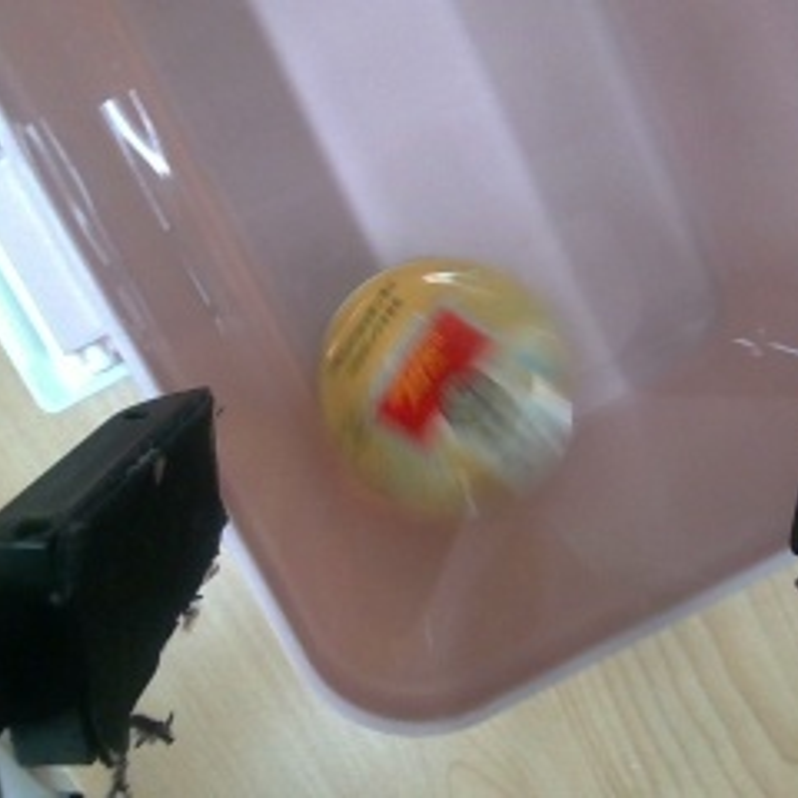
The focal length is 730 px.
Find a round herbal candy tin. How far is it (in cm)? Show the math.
Pixel: (443, 374)
Endpoints: (445, 261), (445, 513)
Apparent size = 513 - 261 = 252 px
Real size ≈ 8.0 cm
Distance from the camera = focal length × real size / apparent size = 730 × 8.0 / 252 = 23.2 cm
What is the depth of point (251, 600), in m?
0.262
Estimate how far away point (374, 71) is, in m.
0.233
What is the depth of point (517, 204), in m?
0.243
